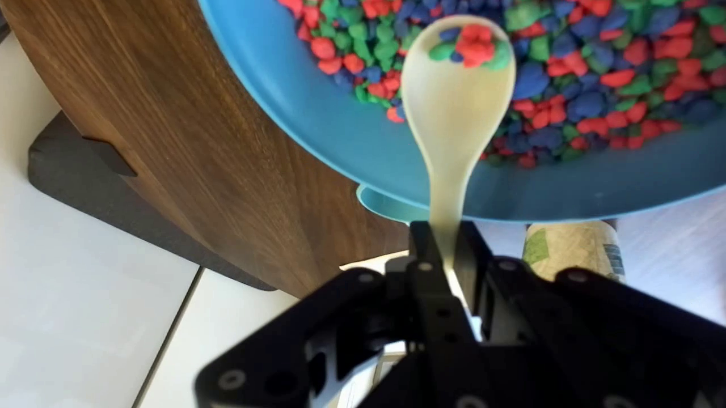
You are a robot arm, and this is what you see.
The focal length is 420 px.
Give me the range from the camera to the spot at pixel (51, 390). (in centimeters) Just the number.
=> 130.4
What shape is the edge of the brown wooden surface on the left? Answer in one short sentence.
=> The edge of the wooden surface is curved.
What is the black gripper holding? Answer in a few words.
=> a white spoon
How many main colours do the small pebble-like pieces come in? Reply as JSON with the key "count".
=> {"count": 3}
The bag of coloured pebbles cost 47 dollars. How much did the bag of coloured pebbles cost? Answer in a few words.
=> 47 dollars
